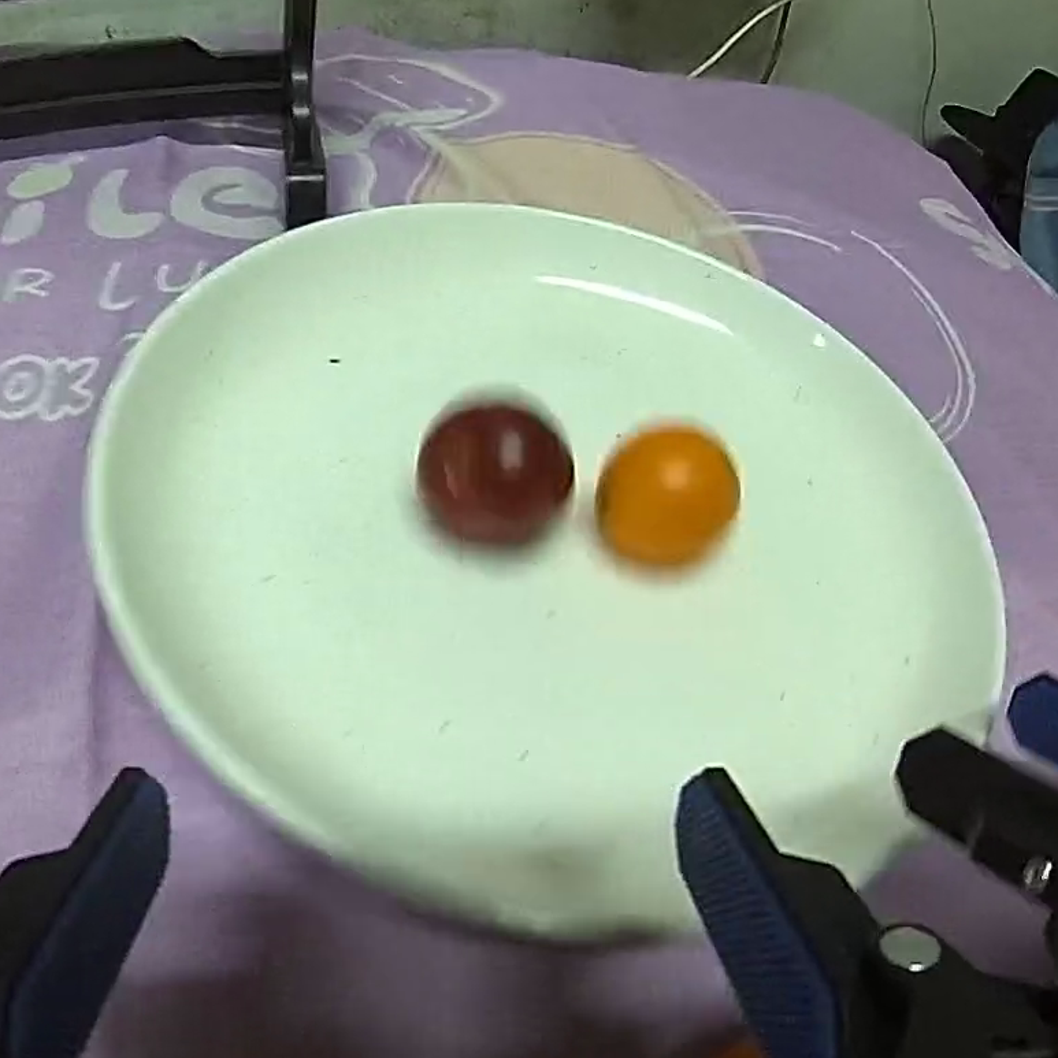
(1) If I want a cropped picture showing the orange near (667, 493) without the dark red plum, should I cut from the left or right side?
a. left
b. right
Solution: a
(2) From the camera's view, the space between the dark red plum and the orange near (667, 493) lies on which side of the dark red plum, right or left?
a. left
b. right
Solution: b
